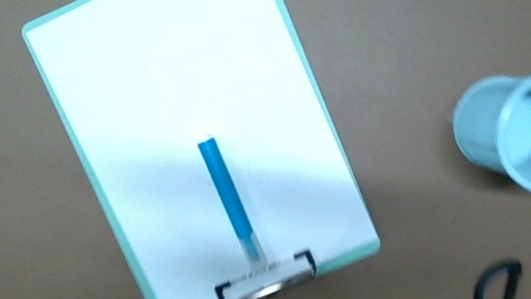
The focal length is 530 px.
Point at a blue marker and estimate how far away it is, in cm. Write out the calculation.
Position in the image: (211, 152)
Endpoints: (205, 140), (260, 268)
Size in the image = sqrt((260 - 205)^2 + (268 - 140)^2) = 139 px
Actual size ≈ 12.9 cm
Depth = focal length * actual size / size in the image = 530 * 12.9 / 139 = 49.2 cm
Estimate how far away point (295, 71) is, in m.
0.46
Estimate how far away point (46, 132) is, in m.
0.47
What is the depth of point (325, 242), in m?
0.48
